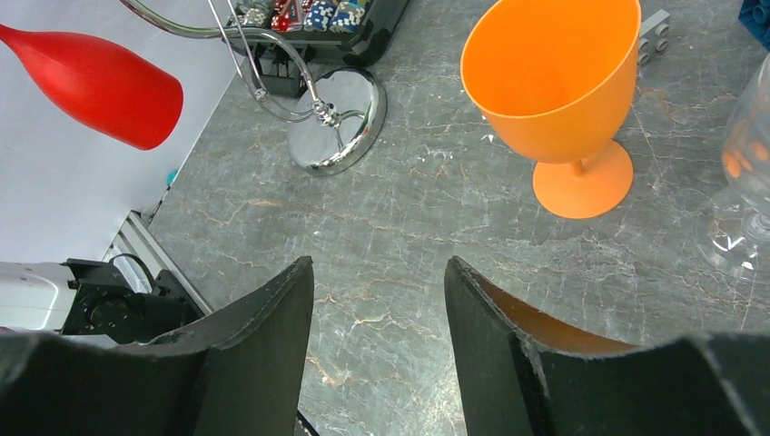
> The blue block near column 752, row 22 stays where it is. Does the orange goblet near column 549, row 52 need to be moved left or right to reach it? Return JSON.
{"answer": "right"}
> Would the gripper be moving away from the orange foot disc near column 581, row 195 if it shifted to the right? Return JSON.
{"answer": false}
> Which vertical direction in the frame gets the blue block near column 752, row 22 over to the orange foot disc near column 581, row 195? Return JSON.
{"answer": "down"}
> The orange goblet near column 549, row 52 doesn't move. Which direction in the frame, up or down, does the orange foot disc near column 581, row 195 have to travel to reach it? Return JSON.
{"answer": "up"}
